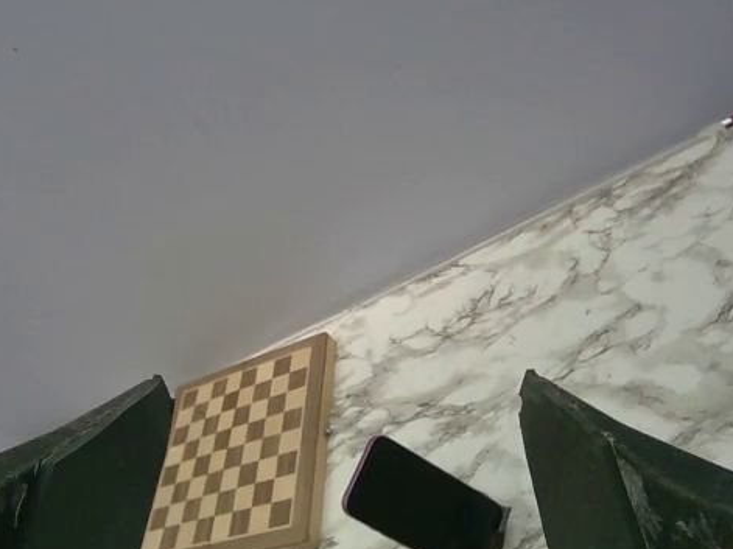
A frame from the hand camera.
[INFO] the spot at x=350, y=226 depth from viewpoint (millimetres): 793
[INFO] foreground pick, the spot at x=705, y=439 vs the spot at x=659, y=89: spot at x=705, y=439
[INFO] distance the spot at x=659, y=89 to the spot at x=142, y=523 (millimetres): 729
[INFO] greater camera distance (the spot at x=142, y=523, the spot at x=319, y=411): spot at x=319, y=411
